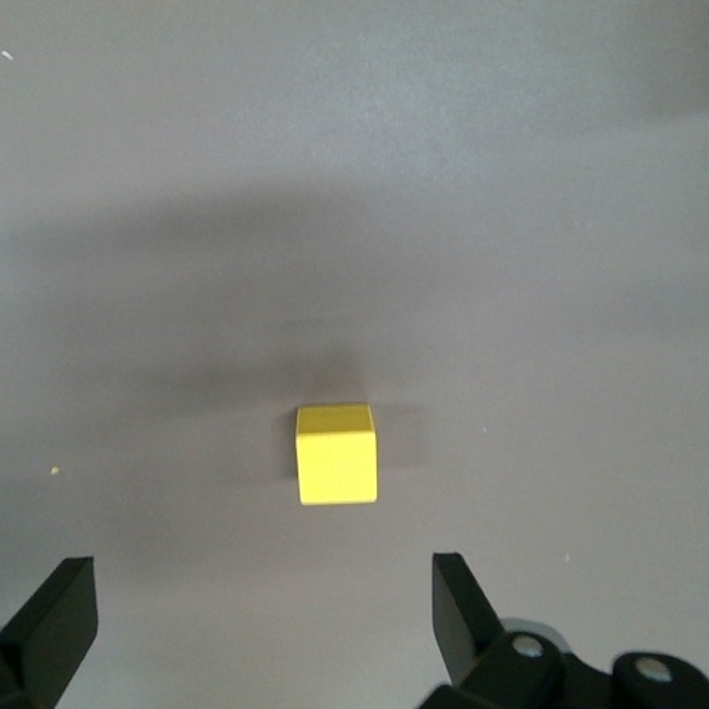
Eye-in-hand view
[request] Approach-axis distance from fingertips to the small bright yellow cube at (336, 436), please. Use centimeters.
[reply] Close to 19 centimeters.
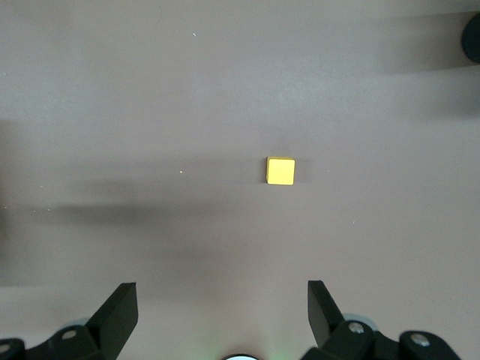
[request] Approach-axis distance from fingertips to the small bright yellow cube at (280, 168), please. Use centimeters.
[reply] Close to 41 centimeters.
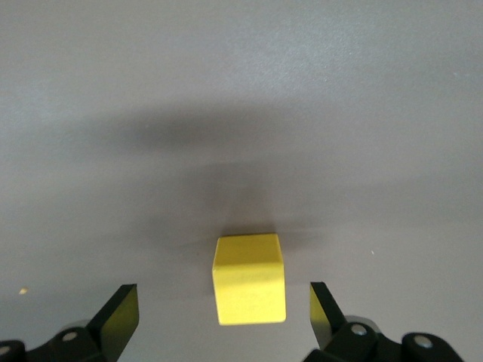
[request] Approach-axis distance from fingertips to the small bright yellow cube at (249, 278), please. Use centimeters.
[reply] Close to 4 centimeters.
